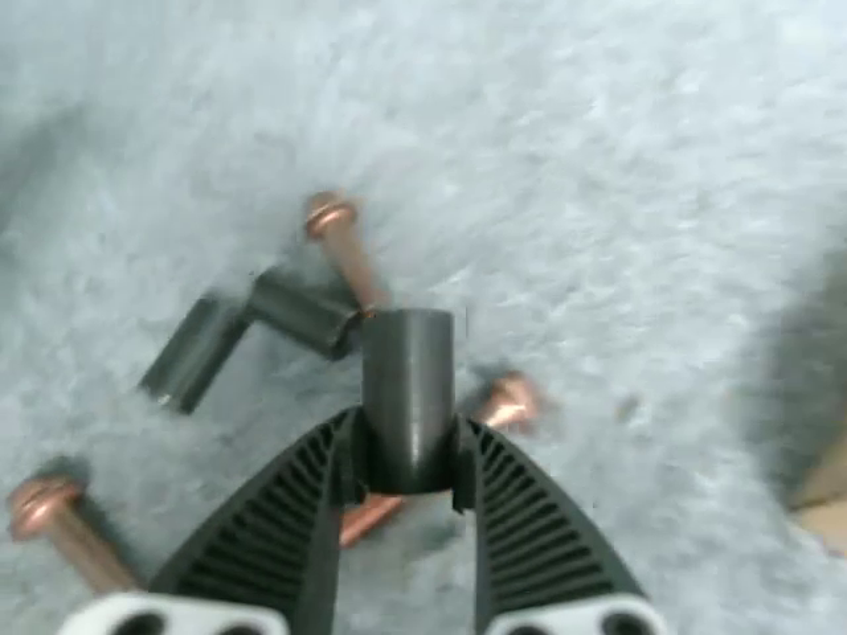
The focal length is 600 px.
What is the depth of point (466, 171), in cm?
22.5
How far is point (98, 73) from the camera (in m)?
0.25
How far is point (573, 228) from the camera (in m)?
0.21
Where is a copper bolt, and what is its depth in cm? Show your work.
Location: (43, 502)
Edge pixels: (28, 482), (93, 589)
Apparent size = √((93 − 28)² + (589 − 482)²) = 125 px
True size ≈ 3.5 cm
Depth = focal length × true size / apparent size = 600 × 3.5 / 125 = 16.8 cm
